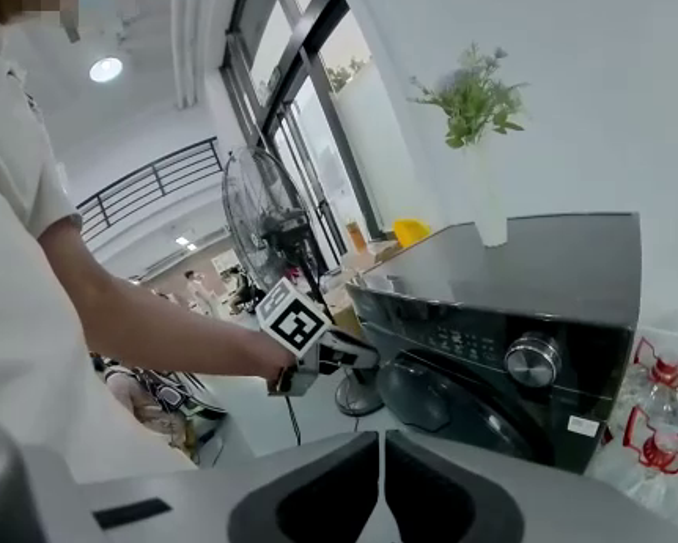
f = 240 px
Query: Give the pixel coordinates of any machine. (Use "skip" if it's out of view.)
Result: (534, 309)
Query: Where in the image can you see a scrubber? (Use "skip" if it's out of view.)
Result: skip
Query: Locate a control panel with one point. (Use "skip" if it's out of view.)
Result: (479, 337)
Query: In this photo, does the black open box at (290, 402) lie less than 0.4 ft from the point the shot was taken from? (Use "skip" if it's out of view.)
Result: skip
